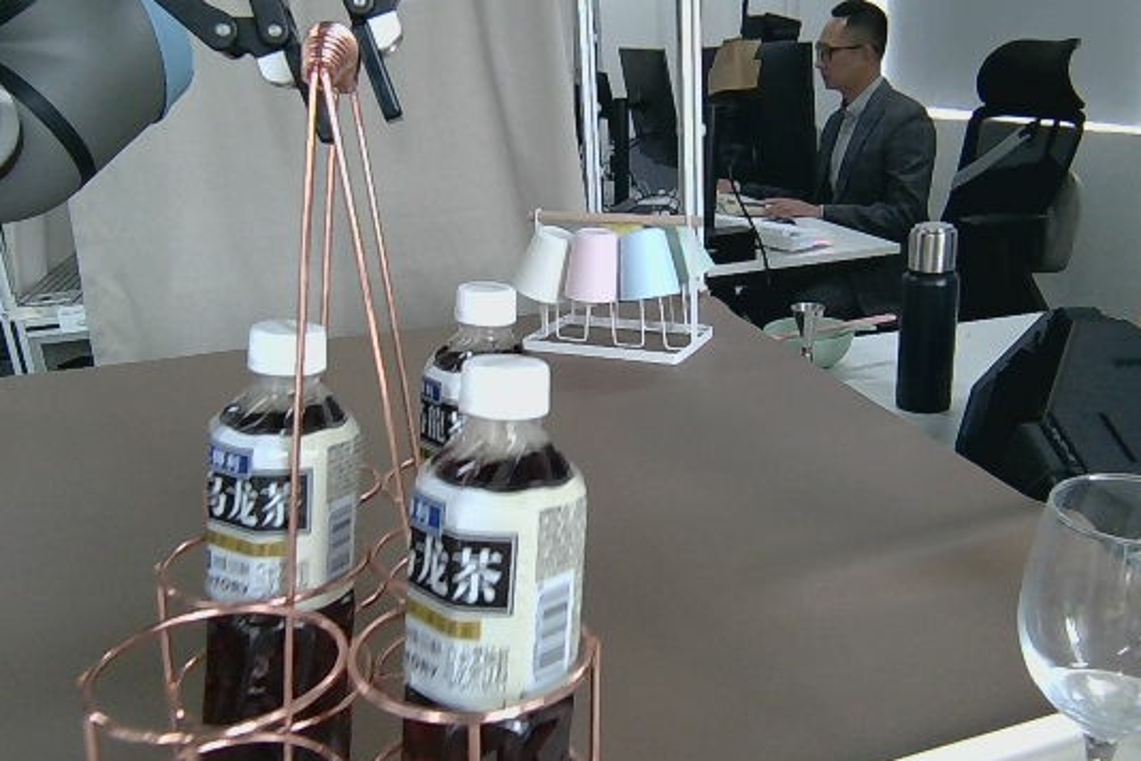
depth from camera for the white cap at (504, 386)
Roughly 31.2 cm from the viewpoint.
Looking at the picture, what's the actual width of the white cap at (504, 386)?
2.8 cm wide.
